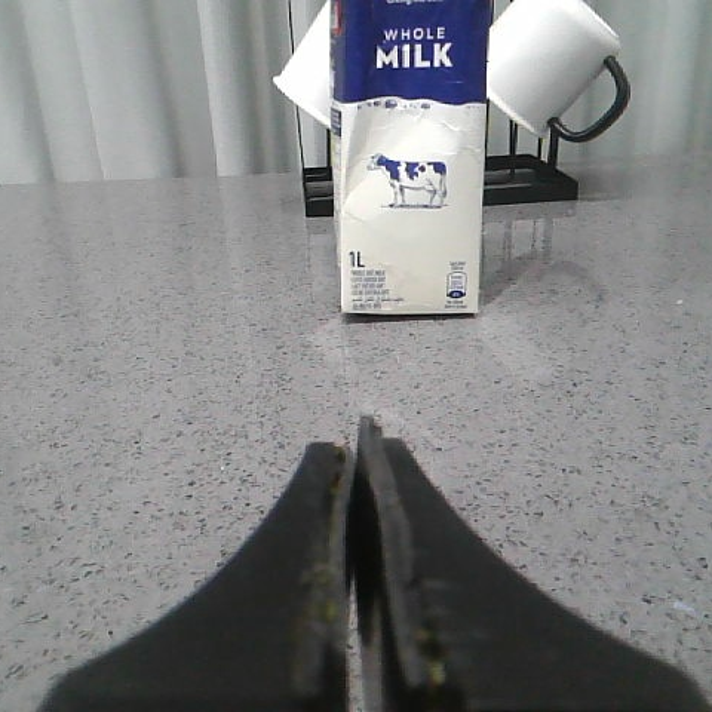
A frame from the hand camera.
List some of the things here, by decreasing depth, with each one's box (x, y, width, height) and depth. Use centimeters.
- white mug: [273, 0, 58, 129], 53.5 cm
- white mug: [488, 0, 141, 142], 53.4 cm
- blue and white milk carton: [331, 0, 161, 314], 34.8 cm

